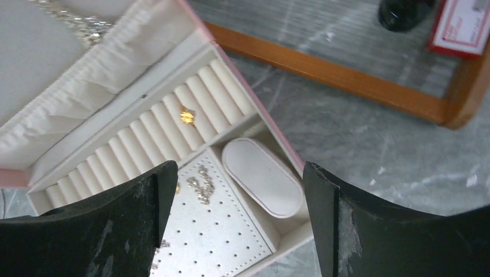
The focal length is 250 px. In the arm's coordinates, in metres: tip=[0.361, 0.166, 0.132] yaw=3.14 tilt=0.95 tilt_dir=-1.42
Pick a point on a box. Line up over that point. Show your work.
Box: pixel (112, 137)
Spot straight below the gripper: (253, 165)
Error right in the picture ≈ -0.137 m
Error up in the picture ≈ 0.025 m
Picture right, in the arm's axes = (cos(yaw), sin(yaw)) = (cos(3.14), sin(3.14)) = (-1.000, 0.002)
Picture up, in the arm's axes = (-sin(yaw), cos(yaw)) = (-0.002, -1.000)
Move = error right × picture right + error up × picture up = -0.137 × (-1.000, 0.002) + 0.025 × (-0.002, -1.000) = (0.137, -0.025) m
Target = tip + move = (0.361, 0.166) + (0.137, -0.025) = (0.498, 0.141) m
Distance to move = √(0.137² + (-0.025)²) = 0.139 m
Lined up before moving (within 0.02 m)? 0.139 ≥ 0.02, so no
